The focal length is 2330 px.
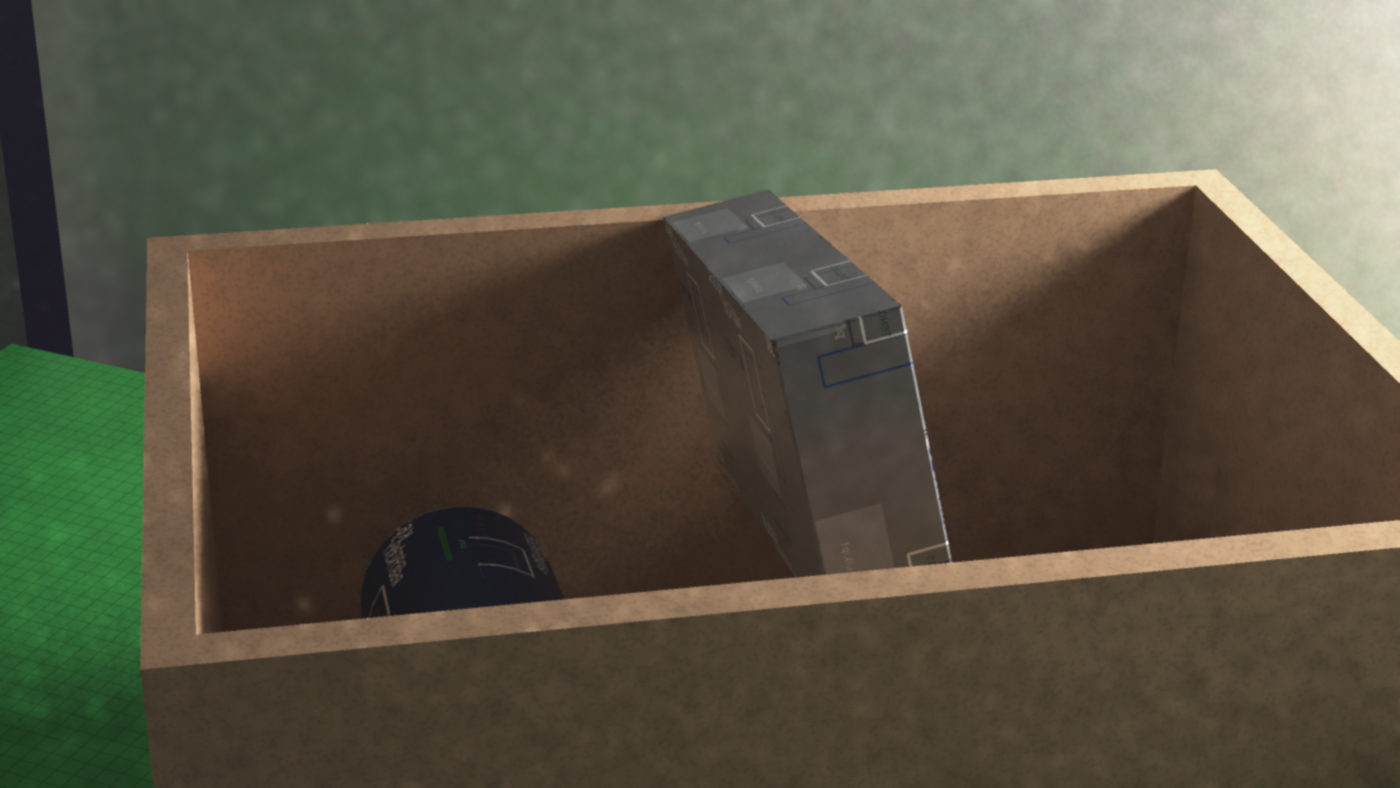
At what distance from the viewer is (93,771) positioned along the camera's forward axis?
880mm

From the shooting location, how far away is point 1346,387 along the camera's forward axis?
73.2 centimetres

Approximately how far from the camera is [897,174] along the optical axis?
3.437ft

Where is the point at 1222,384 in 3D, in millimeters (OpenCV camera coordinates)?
(185, -3, 826)

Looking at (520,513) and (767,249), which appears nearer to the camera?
(767,249)

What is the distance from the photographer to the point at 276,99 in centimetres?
116.2

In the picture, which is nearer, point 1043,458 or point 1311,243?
point 1043,458

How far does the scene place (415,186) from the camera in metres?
1.15

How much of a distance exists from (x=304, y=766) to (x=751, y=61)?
549 millimetres

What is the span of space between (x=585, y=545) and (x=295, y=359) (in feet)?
0.43

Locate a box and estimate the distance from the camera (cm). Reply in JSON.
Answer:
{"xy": [808, 389], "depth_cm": 64.6}

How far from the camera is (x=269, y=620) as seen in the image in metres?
0.84

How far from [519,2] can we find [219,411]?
35.3cm

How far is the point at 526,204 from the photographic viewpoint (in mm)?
1131

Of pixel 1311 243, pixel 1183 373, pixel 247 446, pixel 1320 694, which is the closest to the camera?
pixel 1320 694

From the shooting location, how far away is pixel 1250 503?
810 millimetres

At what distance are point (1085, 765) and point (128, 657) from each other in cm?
46.6

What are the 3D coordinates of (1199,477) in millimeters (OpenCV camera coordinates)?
(183, 31, 853)
